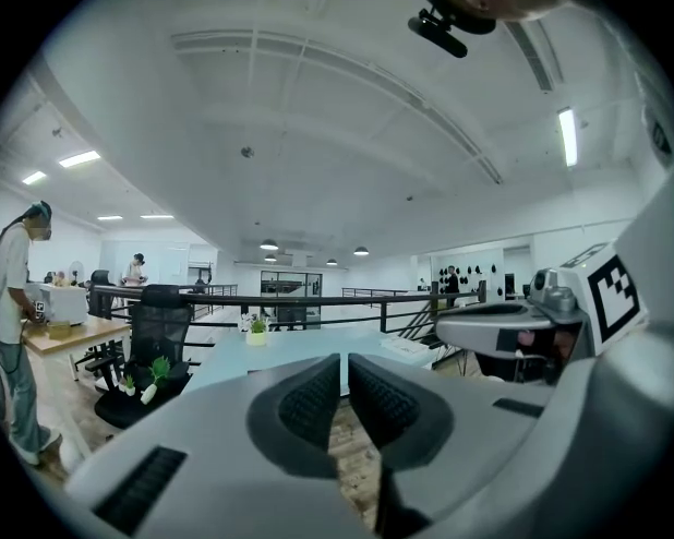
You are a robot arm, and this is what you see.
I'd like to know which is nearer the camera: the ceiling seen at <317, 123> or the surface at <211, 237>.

The ceiling seen at <317, 123>

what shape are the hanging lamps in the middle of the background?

They are dome-shaped.

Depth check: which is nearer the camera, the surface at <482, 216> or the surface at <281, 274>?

The surface at <482, 216>

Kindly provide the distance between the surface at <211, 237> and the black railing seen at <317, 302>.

3.85 m

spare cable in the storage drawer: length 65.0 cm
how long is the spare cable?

The spare cable is 65.0 cm long.

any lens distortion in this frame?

Yes, it's a strong fisheye view with dark rounded corners.

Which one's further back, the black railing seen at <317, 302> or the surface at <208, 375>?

The black railing seen at <317, 302>

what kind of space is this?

It's a large indoor room that looks like an open office or workshop, with white walls, tables and railings.

